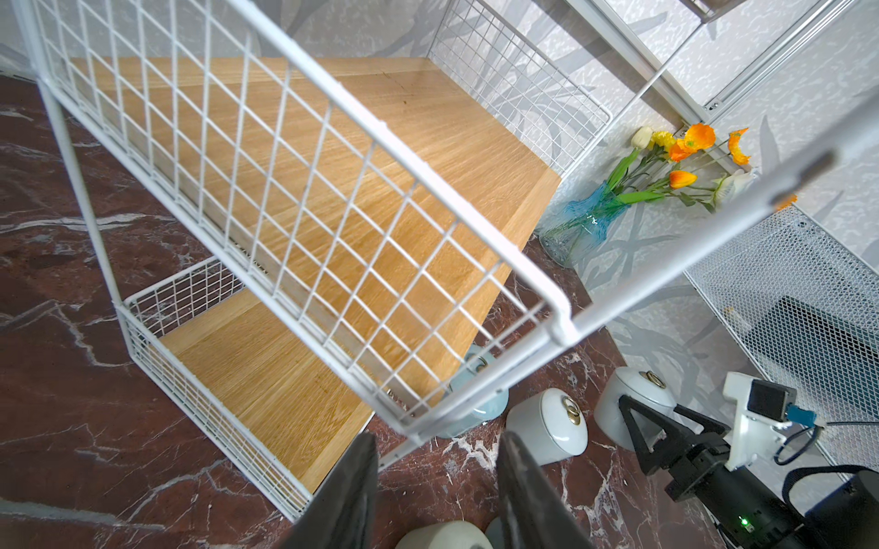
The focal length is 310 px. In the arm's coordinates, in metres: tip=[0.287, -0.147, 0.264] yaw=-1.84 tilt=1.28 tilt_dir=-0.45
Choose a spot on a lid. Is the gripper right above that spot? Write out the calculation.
Lid: at (560, 410)
Spot straight below the gripper: (285, 535)
Error right in the picture ≈ 0.267 m
Error up in the picture ≈ 0.116 m
Picture right, in the arm's axes = (cos(yaw), sin(yaw)) = (cos(-1.84), sin(-1.84)) = (-0.266, -0.964)
Picture up, in the arm's axes = (-sin(yaw), cos(yaw)) = (0.964, -0.266)
Move = error right × picture right + error up × picture up = 0.267 × (-0.266, -0.964) + 0.116 × (0.964, -0.266) = (0.041, -0.288) m
Target = tip + move = (0.287, -0.147) + (0.041, -0.288) = (0.328, -0.435) m
Length of the move = √(0.041² + (-0.288)²) = 0.291 m
Lined up (within 0.02 m)? 0.291 ≥ 0.02, so no
